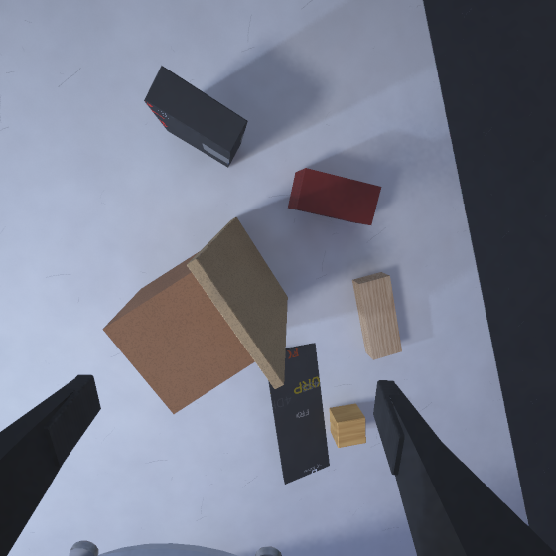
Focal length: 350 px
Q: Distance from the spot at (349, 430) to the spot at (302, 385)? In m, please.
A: 0.067
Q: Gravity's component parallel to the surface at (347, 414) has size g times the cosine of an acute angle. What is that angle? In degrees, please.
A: 0
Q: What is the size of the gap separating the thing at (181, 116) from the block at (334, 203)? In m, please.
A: 0.056
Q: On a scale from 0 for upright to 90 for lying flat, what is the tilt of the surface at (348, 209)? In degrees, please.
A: 90
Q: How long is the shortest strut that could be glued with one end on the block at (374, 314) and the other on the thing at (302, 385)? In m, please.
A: 0.052
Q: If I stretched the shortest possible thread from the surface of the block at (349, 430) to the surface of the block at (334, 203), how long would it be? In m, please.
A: 0.201
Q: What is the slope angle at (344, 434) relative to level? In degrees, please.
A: 0
